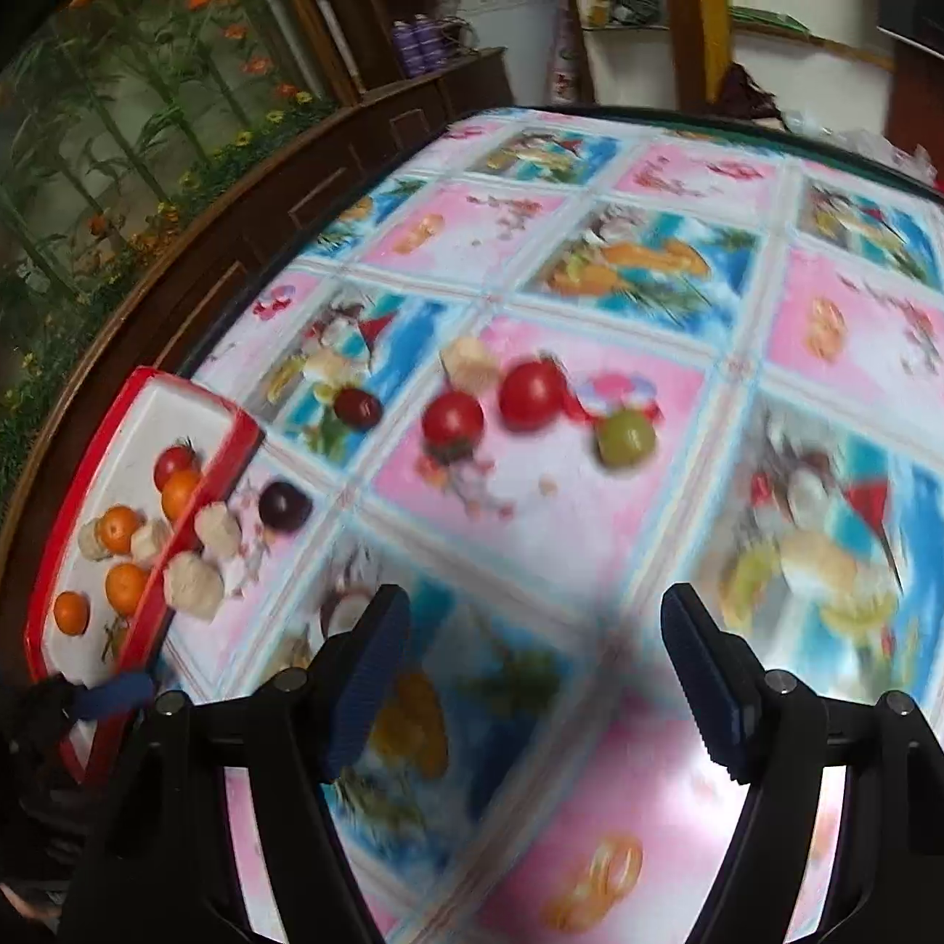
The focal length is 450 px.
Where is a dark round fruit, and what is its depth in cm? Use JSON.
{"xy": [285, 506], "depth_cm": 19.0}
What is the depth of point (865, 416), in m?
0.17
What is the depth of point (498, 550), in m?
0.18
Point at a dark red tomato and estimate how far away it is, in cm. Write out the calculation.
Position in the image: (531, 394)
Opposite edges: (526, 361), (539, 429)
Apparent size = √((539 - 526)² + (429 - 361)²) = 69 px
Physical size ≈ 2.9 cm
Depth = focal length · physical size / apparent size = 450 · 2.9 / 69 = 18.9 cm
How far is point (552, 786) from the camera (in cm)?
13.2
